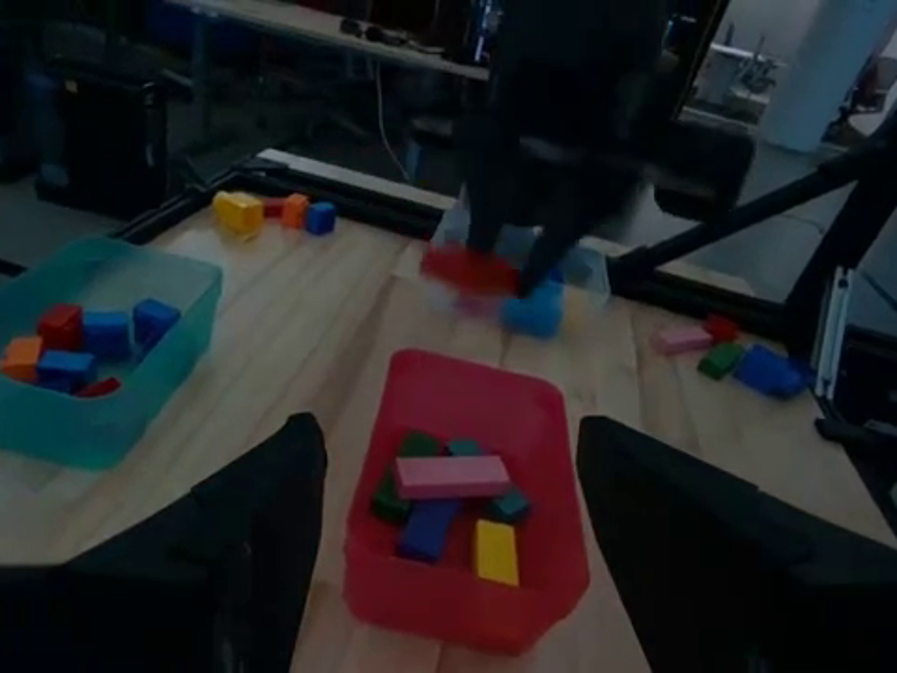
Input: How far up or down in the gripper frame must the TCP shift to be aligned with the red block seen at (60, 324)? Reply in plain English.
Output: For the arm to point straight at the red block seen at (60, 324), its up/down shift in the gripper frame is 8.3 centimetres down.
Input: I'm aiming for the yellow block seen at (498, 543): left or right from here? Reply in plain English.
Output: With the gripper as reference, the yellow block seen at (498, 543) sits to the right.
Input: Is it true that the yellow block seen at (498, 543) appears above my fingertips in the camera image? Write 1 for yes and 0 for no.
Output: 0.
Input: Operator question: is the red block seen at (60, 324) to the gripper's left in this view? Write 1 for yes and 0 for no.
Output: 1
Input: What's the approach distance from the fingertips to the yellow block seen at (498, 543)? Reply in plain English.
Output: Looking down the gripper's axis, the fingertips are behind the yellow block seen at (498, 543) by 21.3 centimetres.
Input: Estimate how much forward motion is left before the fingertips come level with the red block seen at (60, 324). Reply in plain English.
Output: To be level with the red block seen at (60, 324), the gripper must still advance 32.2 centimetres.
